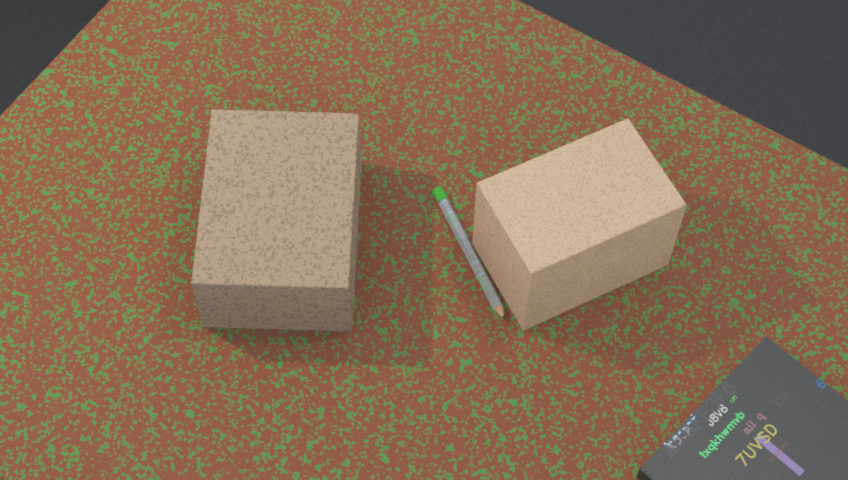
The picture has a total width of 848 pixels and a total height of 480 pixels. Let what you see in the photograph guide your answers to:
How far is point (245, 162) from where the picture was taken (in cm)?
118.5

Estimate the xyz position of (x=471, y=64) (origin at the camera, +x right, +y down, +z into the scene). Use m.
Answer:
(0.041, -0.152, 1.323)

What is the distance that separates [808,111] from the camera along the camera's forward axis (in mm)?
2172

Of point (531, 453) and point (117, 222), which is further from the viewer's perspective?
point (117, 222)

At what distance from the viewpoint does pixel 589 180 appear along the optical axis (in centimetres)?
115.3

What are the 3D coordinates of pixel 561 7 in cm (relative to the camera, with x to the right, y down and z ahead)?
(20.4, -34.5, 226.0)

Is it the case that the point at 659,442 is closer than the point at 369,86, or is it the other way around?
the point at 659,442

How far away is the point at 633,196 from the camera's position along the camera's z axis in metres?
1.146

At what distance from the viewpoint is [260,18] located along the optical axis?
4.416 ft

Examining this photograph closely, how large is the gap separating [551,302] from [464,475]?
15.0 cm

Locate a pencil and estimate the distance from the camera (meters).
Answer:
(469, 251), 1.223 meters

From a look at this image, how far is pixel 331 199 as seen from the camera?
1.169m

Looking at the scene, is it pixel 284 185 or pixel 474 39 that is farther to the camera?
pixel 474 39

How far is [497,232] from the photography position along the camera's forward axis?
115.3 centimetres

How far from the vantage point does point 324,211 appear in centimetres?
116.4

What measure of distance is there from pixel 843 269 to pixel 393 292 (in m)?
0.362

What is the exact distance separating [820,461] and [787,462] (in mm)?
25

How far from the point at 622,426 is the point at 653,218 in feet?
0.527
